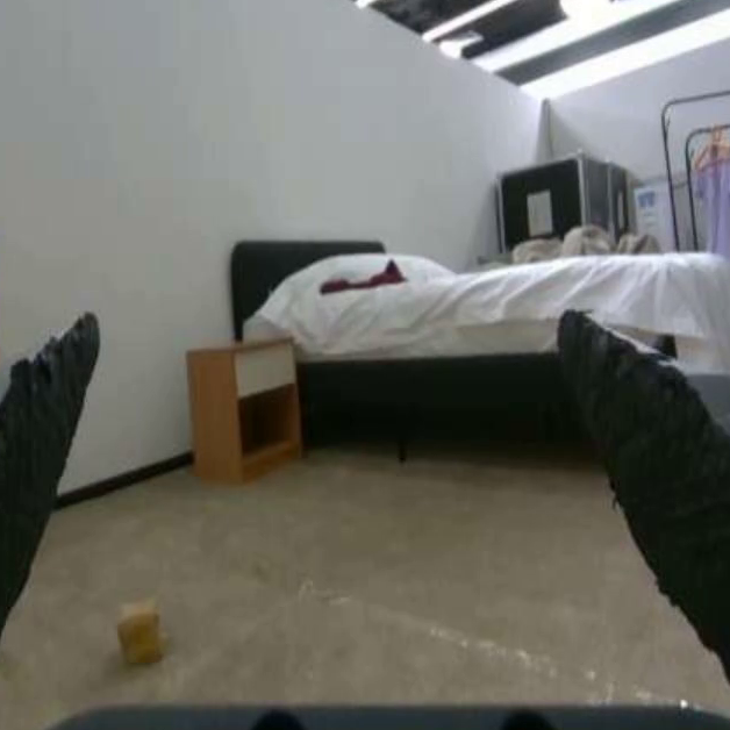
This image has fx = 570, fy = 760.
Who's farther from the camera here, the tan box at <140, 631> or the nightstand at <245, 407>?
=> nightstand
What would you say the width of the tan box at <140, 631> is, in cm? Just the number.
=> 9.0
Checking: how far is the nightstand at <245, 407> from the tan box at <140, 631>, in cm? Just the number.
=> 134.6
